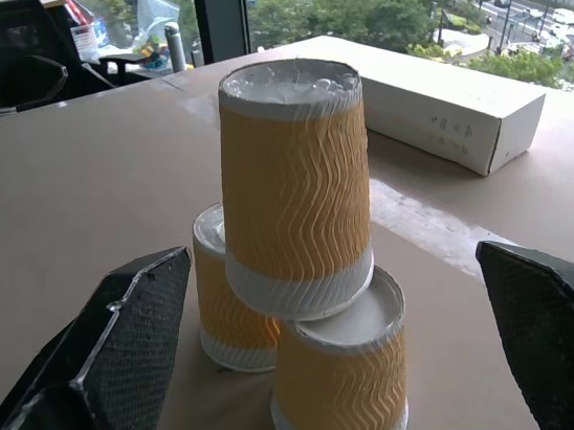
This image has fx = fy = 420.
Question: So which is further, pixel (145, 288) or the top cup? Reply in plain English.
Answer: The top cup is more distant.

